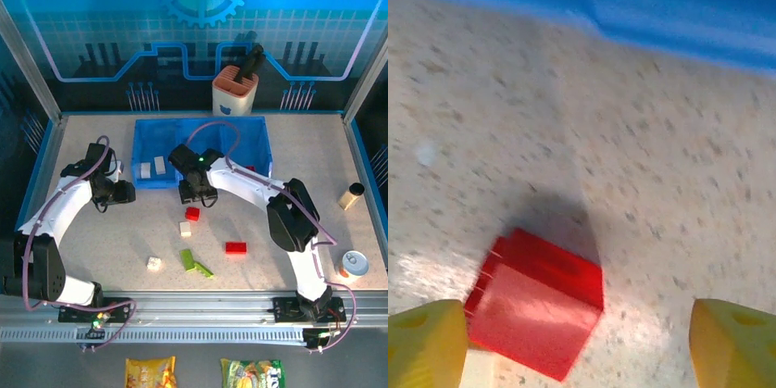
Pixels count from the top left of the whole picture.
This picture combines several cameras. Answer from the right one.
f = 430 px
Still short of the red brick at x=537, y=302 after the jaws advance 6cm straight ahead? (yes/no)
no
From the wrist camera, does the red brick at x=537, y=302 show up left or right of the gripper? Tell me briefly.
Pretty sure it's left.
The blue tray at x=678, y=19 is the target. How far do I shift sideways and vertically to align? Answer in centimetres. Tell me briefly.
2cm right and 6cm up to line up with the blue tray at x=678, y=19.
Is the blue tray at x=678, y=19 beyond where the jaws end up after a 5cm advance along their pointing direction? (yes/no)
no
